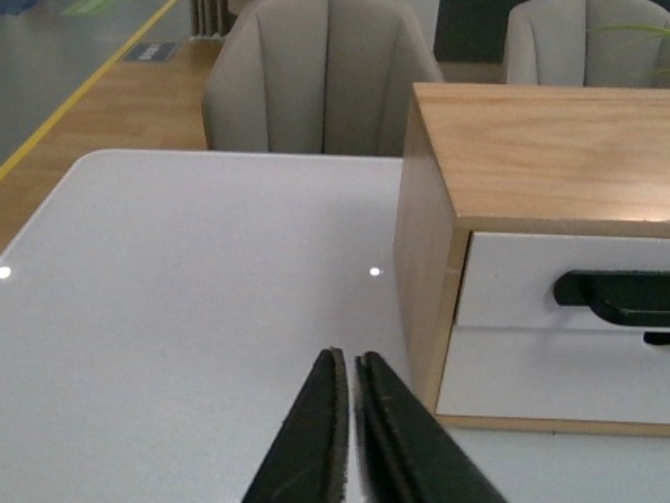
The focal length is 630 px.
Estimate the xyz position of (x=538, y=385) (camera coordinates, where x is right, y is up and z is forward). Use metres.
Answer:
(0.157, -0.103, 0.497)

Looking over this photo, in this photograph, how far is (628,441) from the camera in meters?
0.537

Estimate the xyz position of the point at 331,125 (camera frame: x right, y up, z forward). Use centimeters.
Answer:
(-0.7, 24.2, 119.9)

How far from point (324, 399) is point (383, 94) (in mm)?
1124

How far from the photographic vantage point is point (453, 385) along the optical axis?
49.6cm

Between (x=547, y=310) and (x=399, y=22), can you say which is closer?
(x=547, y=310)

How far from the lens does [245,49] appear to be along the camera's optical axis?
40.08 inches

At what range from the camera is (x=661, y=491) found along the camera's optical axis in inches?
19.69

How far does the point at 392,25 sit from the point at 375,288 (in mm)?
600

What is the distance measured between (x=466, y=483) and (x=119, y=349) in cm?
58.2

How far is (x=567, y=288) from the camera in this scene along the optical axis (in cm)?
43.8

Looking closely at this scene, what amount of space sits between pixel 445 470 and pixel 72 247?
0.750 m

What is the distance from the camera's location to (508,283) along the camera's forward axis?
1.441 feet

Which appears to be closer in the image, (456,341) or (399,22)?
(456,341)

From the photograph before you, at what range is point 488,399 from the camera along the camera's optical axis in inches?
19.90

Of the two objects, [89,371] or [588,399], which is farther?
[89,371]

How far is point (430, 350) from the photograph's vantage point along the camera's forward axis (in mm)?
489

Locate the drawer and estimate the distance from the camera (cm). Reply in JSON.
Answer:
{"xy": [509, 283], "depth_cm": 43.9}
